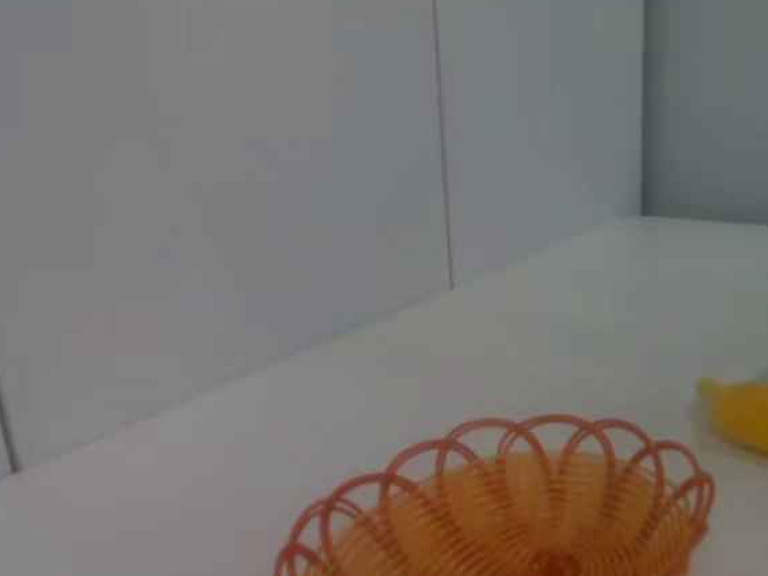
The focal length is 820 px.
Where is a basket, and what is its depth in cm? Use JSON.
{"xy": [514, 522], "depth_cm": 34.6}
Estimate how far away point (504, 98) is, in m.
0.734
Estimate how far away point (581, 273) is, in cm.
74.4
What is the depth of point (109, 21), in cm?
44.7
